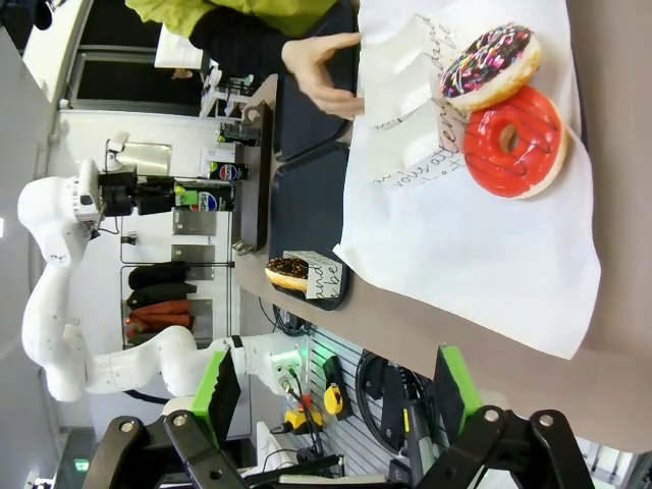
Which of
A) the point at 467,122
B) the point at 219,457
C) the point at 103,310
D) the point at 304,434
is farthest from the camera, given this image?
the point at 103,310

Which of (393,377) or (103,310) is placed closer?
(393,377)

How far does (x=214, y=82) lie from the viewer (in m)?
2.636

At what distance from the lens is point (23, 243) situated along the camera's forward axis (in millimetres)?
2397

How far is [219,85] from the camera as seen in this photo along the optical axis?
2.687 m

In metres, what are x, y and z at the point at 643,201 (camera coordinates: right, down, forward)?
(0.220, -0.035, 0.186)

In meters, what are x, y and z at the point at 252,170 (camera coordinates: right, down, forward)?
(-0.208, -0.226, 1.000)

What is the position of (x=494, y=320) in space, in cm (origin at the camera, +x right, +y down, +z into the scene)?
(13.7, 5.6, 27.7)

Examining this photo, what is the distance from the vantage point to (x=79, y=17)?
2.576 m

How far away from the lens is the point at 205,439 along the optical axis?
89 millimetres

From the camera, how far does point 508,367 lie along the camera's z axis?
0.292 metres

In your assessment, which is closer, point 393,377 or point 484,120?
point 484,120

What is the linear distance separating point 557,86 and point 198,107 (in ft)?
12.542

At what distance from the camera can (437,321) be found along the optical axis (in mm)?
378

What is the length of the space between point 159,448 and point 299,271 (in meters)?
0.467

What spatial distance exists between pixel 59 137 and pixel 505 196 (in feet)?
12.879

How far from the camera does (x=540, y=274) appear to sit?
0.827ft

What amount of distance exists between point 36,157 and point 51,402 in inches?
93.82

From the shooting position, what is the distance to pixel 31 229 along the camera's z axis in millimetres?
518

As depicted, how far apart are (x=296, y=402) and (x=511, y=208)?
89.8cm

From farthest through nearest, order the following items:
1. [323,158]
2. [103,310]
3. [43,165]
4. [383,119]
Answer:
1. [103,310]
2. [43,165]
3. [323,158]
4. [383,119]

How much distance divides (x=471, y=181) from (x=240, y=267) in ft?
2.826

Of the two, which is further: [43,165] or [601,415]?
[43,165]
